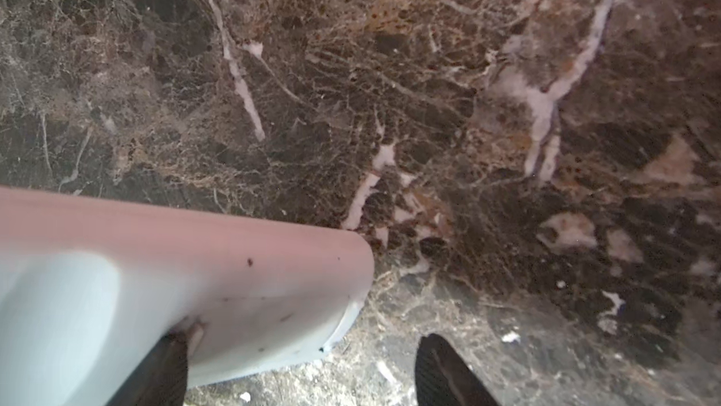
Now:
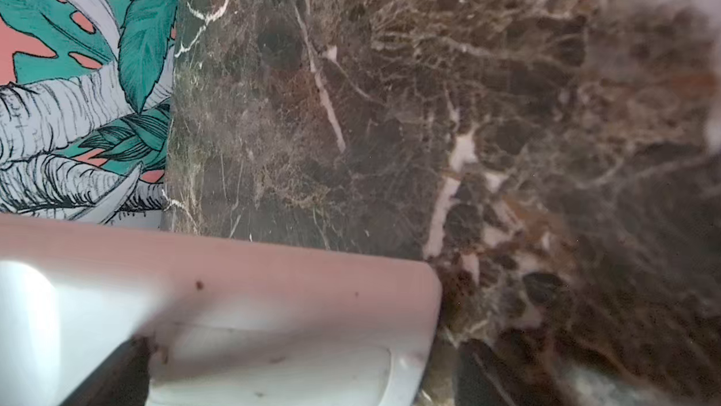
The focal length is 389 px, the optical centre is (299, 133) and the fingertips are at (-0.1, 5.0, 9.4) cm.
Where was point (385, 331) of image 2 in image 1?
[351, 284]
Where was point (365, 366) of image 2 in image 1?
[334, 311]
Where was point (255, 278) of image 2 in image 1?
[284, 252]
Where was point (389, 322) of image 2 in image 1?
[354, 277]
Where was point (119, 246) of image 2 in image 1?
[182, 234]
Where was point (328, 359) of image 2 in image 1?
[314, 315]
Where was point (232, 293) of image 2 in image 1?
[270, 267]
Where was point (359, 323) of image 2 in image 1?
[338, 280]
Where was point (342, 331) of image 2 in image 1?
[327, 291]
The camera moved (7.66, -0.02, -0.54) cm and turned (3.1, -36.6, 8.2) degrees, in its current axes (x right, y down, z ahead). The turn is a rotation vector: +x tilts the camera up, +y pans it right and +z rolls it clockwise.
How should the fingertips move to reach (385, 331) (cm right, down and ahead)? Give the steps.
Match in image 1: (351, 284)
Lens distortion: small
Corrected for the turn = (351, 284) rotated by (-3.1, 36.6, -8.2) degrees = (723, 343)
Parallax in x = 723 - 385 = 338 px
Pixels from centre = 723 - 299 = 424 px
Depth = (focal length · move right - pixels from centre · move ahead) / parallax = (389 · 7.66 - 424 · (-0.54)) / 338 = (2979.74 - (-228.96)) / 338 = 3208.7 / 338 = 9.5 cm
Right of the camera ≈ 2.1 cm
Down from the camera ≈ 4.5 cm
Offset = (right, down, depth) - fingertips = (2.1, 4.5, 9.5) - (-0.1, 5.0, 9.4) = (2.2, -0.5, 0.1) cm
Between the fingers? maybe
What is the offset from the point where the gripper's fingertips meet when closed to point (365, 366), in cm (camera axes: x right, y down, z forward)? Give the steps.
Match in image 1: (334, 311)
Lens distortion: small
Corrected for the turn = (334, 311) rotated by (-3.1, 36.6, -8.2) degrees = (697, 378)
Parallax in x = 697 - 365 = 332 px
Pixels from centre = 697 - 299 = 398 px
Depth = (focal length · move right - pixels from centre · move ahead) / parallax = (389 · 7.66 - 398 · (-0.54)) / 332 = (2979.74 - (-214.92)) / 332 = 3194.66 / 332 = 9.6 cm
Right of the camera ≈ 1.6 cm
Down from the camera ≈ 5.4 cm
Offset = (right, down, depth) - fingertips = (1.6, 5.4, 9.6) - (-0.1, 5.0, 9.4) = (1.7, 0.4, 0.2) cm
Between the fingers? yes
